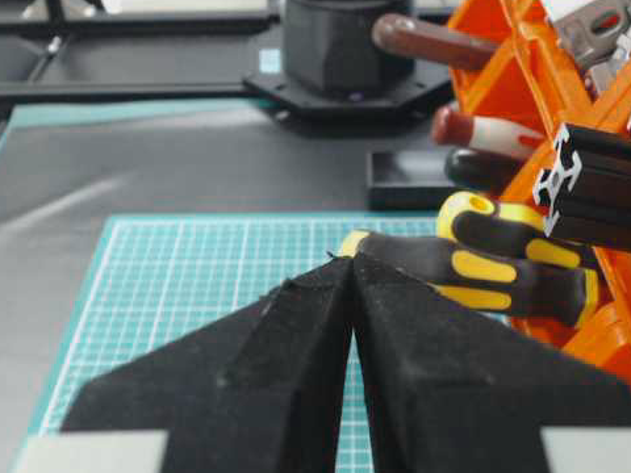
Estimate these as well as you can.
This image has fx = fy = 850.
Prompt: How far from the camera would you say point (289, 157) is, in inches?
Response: Approx. 27.0 in.

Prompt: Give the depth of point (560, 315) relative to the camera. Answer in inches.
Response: Approx. 11.6 in.

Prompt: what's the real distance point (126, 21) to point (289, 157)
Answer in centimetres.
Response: Approx. 30.6 cm.

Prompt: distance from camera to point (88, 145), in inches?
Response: Approx. 28.0 in.

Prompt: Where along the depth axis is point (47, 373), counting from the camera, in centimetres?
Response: Approx. 51.5 cm.

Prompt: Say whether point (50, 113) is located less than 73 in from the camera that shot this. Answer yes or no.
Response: Yes.

